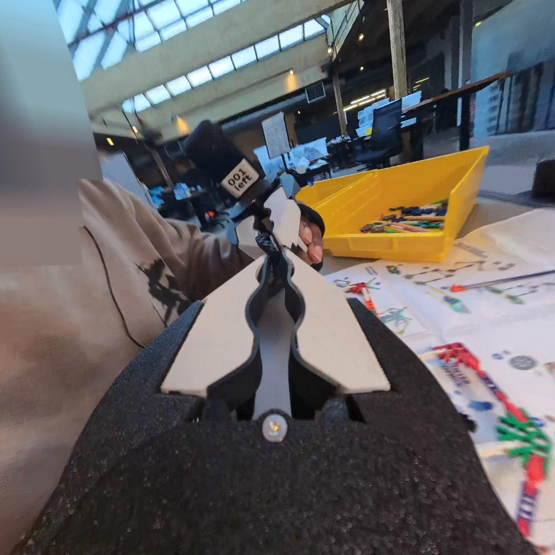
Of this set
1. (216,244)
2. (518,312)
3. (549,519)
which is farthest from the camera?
(216,244)

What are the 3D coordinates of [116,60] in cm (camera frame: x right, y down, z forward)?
(-322.2, -435.9, 467.2)

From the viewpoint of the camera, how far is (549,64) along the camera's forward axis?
11.188ft

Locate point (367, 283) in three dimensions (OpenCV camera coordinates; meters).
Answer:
(0.135, 0.009, 0.350)

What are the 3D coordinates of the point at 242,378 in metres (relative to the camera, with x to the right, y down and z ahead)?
(-0.010, 0.030, 0.069)

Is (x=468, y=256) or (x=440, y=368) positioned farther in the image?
(x=468, y=256)

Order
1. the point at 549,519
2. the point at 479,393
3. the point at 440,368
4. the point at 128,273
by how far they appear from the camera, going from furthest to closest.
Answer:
the point at 128,273 → the point at 440,368 → the point at 479,393 → the point at 549,519

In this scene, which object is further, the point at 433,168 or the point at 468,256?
the point at 433,168

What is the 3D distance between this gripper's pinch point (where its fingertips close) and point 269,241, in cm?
1.5

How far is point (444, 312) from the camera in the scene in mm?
257

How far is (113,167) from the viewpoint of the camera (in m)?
2.561

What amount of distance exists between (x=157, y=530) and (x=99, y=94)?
6316 mm

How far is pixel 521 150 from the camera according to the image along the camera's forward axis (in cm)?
319.8

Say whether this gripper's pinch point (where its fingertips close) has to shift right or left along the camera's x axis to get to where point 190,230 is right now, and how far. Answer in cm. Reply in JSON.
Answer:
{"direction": "left", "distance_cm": 16.6}

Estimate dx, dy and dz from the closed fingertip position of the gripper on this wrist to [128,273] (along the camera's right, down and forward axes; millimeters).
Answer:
(-179, 10, 127)

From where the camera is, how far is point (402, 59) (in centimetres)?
405.5

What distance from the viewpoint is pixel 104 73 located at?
4157 millimetres

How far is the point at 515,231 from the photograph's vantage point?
0.339 metres

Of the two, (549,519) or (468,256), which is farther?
(468,256)

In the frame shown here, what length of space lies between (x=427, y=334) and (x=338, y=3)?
592.4cm

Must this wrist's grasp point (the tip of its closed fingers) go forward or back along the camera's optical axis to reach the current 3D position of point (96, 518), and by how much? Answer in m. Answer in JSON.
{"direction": "back", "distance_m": 0.113}

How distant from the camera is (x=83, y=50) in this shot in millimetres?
4401

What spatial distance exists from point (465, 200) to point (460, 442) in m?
0.442

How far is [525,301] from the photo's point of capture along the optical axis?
23.8 centimetres

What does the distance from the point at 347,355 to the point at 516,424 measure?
160 mm

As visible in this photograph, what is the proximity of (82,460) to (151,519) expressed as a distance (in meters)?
0.023

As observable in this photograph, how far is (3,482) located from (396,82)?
5.950 meters
